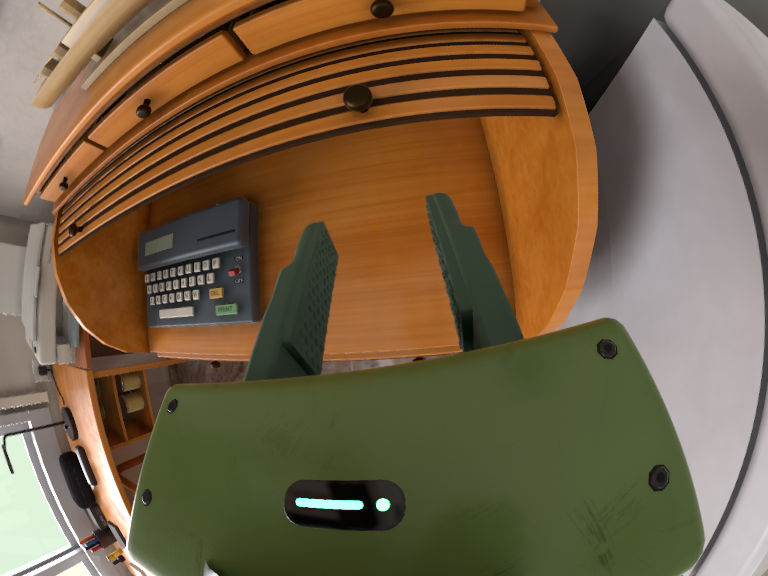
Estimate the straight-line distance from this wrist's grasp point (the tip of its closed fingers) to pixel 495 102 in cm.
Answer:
11.4

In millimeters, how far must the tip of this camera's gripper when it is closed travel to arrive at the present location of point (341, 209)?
270

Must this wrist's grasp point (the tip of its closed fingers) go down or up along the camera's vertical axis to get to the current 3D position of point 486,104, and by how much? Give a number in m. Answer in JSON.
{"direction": "up", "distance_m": 0.083}

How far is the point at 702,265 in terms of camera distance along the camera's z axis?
133 mm

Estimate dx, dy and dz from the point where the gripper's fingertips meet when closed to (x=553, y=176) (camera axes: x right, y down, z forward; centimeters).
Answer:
(13.4, -5.1, 4.6)

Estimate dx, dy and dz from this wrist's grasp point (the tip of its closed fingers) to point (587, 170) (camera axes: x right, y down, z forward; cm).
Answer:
(13.7, -4.2, 0.7)

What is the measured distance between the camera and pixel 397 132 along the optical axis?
388 mm

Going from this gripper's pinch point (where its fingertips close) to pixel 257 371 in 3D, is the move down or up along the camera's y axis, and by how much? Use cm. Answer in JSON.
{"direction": "down", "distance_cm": 5.8}

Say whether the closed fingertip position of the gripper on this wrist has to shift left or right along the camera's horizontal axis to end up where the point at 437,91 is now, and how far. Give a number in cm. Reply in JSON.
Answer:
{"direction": "right", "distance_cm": 3.8}

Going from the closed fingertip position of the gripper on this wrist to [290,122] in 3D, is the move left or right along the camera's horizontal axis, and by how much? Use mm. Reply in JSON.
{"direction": "left", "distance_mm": 64}

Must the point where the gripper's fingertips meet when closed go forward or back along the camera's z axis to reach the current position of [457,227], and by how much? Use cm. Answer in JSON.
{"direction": "back", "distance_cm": 4.4}

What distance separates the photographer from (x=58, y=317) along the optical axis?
0.474 metres

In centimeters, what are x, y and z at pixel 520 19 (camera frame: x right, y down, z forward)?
(10.2, -20.1, 13.3)

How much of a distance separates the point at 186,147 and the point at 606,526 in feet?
1.012

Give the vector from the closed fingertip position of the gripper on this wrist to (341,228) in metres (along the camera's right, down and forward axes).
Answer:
(-0.056, -0.047, 0.251)

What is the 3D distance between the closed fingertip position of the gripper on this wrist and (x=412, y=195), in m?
0.257

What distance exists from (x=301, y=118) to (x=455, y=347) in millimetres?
320

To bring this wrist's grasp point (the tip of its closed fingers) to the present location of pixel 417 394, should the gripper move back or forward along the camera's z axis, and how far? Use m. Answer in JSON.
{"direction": "back", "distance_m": 0.097}

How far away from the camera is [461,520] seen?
1.13 inches

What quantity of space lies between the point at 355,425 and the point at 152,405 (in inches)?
64.18
